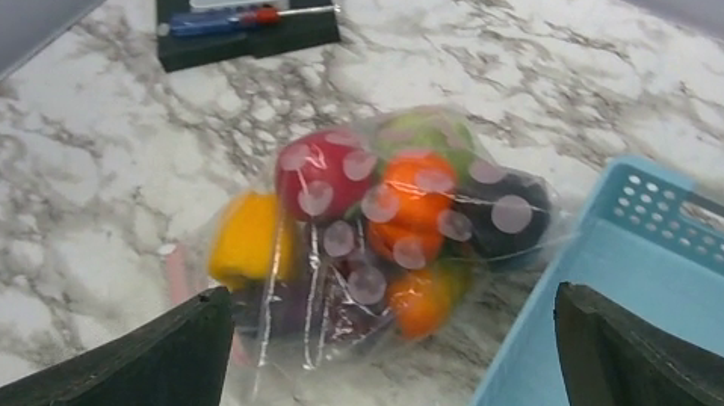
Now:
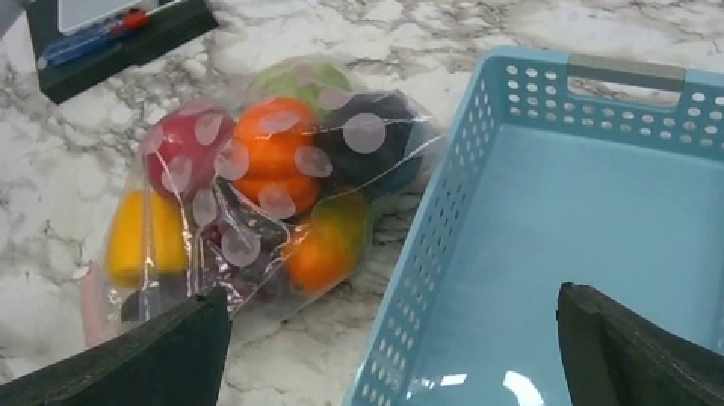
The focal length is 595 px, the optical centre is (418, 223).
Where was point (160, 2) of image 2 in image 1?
[293, 5]
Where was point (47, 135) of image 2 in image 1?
[151, 100]
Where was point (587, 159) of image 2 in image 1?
[673, 274]
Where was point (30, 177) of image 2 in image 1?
[128, 137]
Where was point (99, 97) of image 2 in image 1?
[209, 77]
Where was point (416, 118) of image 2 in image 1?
[560, 212]
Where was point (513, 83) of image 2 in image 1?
[629, 190]
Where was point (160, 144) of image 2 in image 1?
[304, 163]
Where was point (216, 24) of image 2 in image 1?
[339, 39]
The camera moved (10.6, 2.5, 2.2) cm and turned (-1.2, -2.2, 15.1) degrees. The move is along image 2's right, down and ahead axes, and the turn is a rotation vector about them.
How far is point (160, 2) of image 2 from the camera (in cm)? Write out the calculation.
In image 1: (293, 5)
Lens distortion: small
Corrected for the turn = (293, 5) rotated by (1.2, 2.2, -15.1) degrees = (262, 30)
Shift in x = 262 - 160 = 102 px
Pixels from centre = 262 - 418 = -156 px
Depth = (focal length * move right - pixels from centre * move ahead) / shift = (595 * 10.6 - (-156) * 2.2) / 102 = (6307 - (-343.2)) / 102 = 6650.2 / 102 = 65.2 cm
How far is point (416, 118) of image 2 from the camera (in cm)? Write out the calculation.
In image 1: (560, 212)
Lens distortion: small
Corrected for the turn = (560, 212) rotated by (1.2, 2.2, -15.1) degrees = (575, 159)
Shift in x = 575 - 416 = 159 px
Pixels from centre = 575 - 418 = 157 px
Depth = (focal length * move right - pixels from centre * move ahead) / shift = (595 * 10.6 - 157 * 2.2) / 159 = (6307 - 345.4) / 159 = 5961.6 / 159 = 37.5 cm
